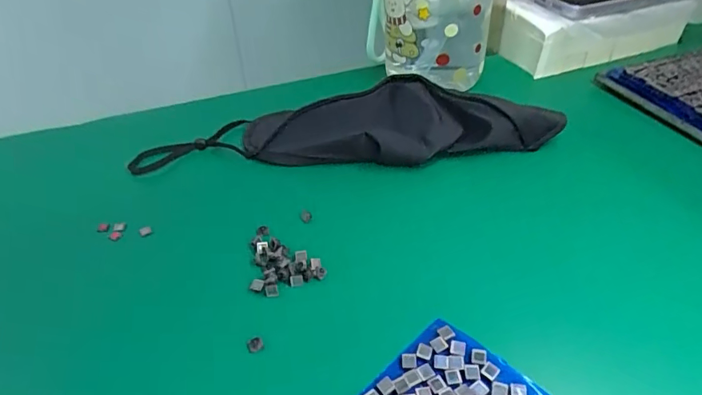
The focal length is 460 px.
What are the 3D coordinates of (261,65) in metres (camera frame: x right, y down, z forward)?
(-0.214, -0.318, 1.109)

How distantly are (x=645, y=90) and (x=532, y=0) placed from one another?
12.3 cm

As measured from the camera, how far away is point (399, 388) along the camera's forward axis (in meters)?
0.188

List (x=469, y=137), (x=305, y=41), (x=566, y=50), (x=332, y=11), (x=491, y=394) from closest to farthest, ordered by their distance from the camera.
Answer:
(x=491, y=394) < (x=469, y=137) < (x=566, y=50) < (x=332, y=11) < (x=305, y=41)

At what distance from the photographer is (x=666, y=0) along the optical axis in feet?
1.279

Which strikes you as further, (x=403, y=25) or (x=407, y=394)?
(x=403, y=25)

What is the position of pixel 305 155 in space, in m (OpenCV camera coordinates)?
(-0.030, -0.028, 0.307)

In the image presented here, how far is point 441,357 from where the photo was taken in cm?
19.7

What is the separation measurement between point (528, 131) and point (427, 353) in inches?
6.87

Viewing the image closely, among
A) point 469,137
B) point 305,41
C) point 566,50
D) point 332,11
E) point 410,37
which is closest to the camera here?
point 469,137

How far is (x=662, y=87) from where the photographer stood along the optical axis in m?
0.345

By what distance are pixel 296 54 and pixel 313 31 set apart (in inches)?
6.21

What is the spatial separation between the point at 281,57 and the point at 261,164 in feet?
2.740

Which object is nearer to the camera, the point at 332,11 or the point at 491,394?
the point at 491,394

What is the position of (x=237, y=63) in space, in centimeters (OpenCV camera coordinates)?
(-26.0, -30.5, 105.3)

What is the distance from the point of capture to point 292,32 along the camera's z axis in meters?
0.954

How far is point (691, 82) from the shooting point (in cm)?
35.2

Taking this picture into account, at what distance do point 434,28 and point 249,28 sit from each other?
0.616 metres

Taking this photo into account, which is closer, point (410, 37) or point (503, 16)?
point (410, 37)

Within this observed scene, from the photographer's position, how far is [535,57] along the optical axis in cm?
38.5

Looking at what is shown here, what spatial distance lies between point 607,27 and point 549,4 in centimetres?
5.2

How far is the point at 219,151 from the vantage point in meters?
0.323

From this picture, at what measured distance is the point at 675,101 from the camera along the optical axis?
33.3 centimetres
